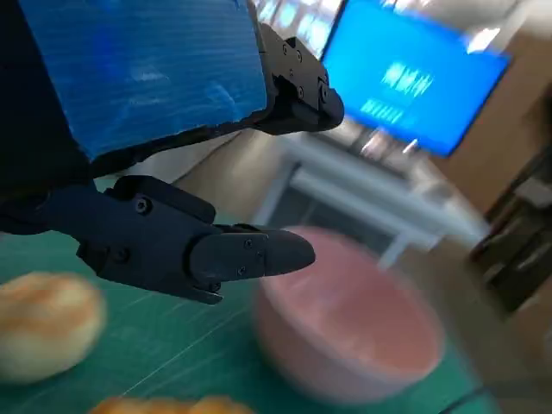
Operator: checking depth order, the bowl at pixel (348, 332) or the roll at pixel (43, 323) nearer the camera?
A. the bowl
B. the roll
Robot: B
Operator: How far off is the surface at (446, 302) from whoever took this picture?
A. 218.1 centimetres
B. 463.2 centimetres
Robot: A
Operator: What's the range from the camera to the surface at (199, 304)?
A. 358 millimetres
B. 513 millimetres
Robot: A
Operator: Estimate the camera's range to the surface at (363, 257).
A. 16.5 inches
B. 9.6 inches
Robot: A
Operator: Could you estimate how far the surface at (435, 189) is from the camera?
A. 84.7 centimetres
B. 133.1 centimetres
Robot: B
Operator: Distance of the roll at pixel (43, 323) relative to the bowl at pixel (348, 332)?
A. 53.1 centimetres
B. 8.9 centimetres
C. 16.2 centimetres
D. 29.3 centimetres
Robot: D
